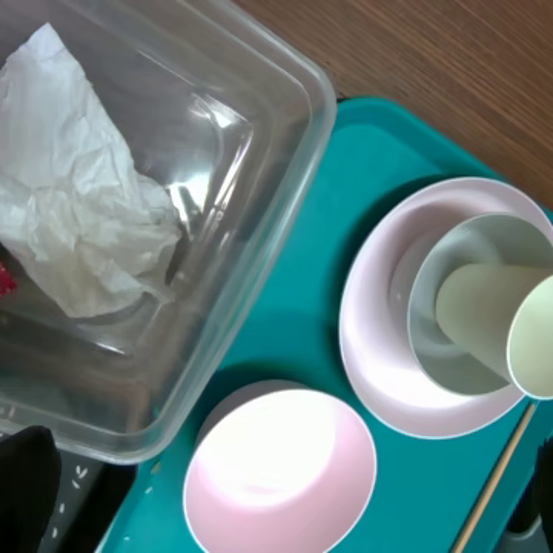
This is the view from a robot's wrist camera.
You point straight at the small bowl at x=283, y=466 after moving 0.011 m to the left and 0.190 m down.
The tool-frame vertical offset from the gripper line to the tissue comes out to 0.007 m up.
The approach-axis offset between the TCP and the small bowl at x=283, y=466 is 0.175 m.
Along the camera's viewing axis, the tissue is 0.239 m out.
From the hand's current position, the tissue is to the left.
